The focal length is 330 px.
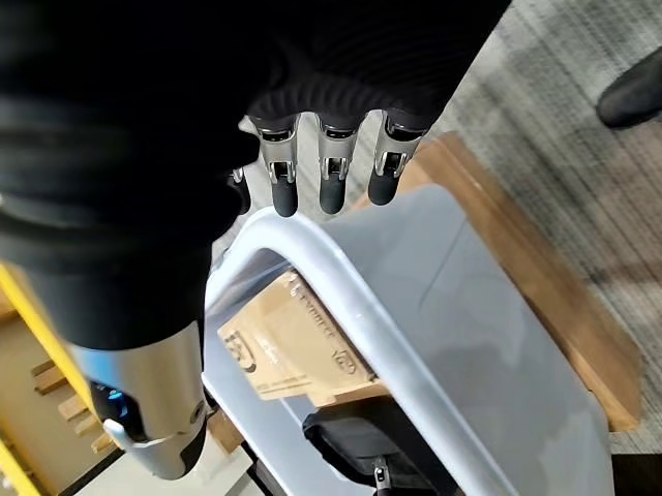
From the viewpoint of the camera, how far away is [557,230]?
0.51 m

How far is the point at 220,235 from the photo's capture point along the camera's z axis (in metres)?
0.07

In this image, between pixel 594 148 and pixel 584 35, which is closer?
pixel 584 35

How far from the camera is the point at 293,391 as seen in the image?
438mm

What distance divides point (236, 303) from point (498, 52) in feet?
1.63

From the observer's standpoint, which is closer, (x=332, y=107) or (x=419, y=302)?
(x=332, y=107)

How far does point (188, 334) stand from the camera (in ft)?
0.22

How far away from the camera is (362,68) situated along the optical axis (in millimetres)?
68

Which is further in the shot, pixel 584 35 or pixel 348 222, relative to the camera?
pixel 584 35

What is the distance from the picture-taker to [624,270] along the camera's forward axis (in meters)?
0.49

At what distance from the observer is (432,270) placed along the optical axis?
0.32m

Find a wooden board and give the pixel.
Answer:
(538, 268)

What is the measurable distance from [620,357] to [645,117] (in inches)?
13.02

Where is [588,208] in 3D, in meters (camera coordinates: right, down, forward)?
(0.400, -0.082, 0.478)

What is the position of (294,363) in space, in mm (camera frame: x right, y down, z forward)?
(-26, 120, 392)

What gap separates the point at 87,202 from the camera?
48mm

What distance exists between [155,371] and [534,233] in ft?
1.89

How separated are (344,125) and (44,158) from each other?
0.11m
